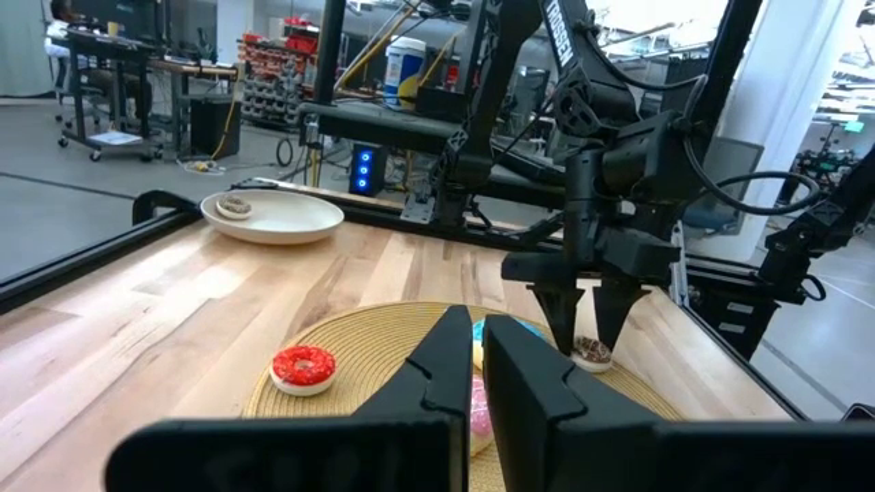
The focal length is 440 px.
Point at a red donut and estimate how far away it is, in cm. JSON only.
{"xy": [302, 368], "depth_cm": 33.1}
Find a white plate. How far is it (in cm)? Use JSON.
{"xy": [293, 219], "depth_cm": 67.7}
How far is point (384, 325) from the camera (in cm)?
44.5
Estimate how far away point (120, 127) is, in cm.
349.4
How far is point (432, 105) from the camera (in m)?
1.189
